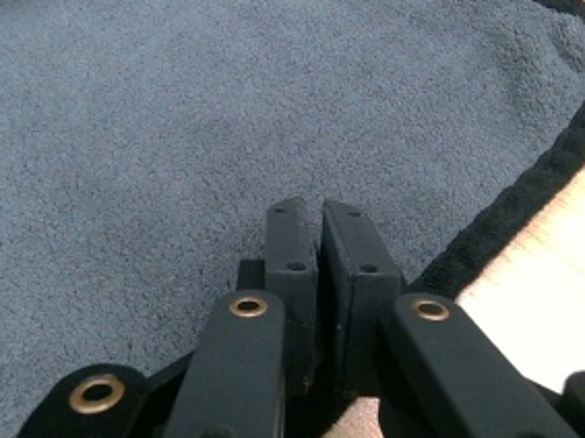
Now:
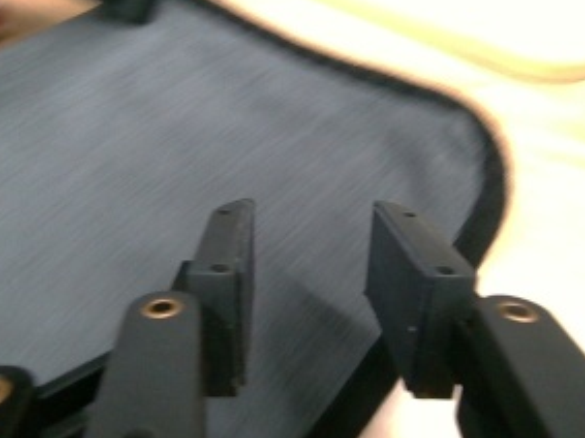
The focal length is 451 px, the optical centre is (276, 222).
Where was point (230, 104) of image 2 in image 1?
out of view
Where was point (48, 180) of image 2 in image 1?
[115, 46]
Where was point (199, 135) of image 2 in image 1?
[276, 16]
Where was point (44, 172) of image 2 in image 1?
[110, 38]
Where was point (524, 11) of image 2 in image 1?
out of view
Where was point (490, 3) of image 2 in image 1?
out of view
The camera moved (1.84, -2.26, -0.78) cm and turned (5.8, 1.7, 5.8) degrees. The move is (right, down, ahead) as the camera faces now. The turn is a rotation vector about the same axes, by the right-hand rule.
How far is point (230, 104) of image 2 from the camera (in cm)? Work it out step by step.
Match in image 1: out of view, so can't triangulate
Depth ~ 18.3 cm
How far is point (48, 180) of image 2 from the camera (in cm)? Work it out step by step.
Match in image 1: (115, 46)
Lens distortion: small
Corrected for the turn = (115, 46) rotated by (-5.8, -1.7, -5.8) degrees = (91, 112)
Disparity in y = 112 - 180 = -68 px
Pixels from centre = 112 - 222 = -110 px
Depth = (focal length * move down - pixels from centre * move ahead) / disparity = (451 * (-2.26) - (-110) * (-0.78)) / (-68) = (-1019.26 - 85.8) / (-68) = -1105.06 / (-68) = 16.3 cm
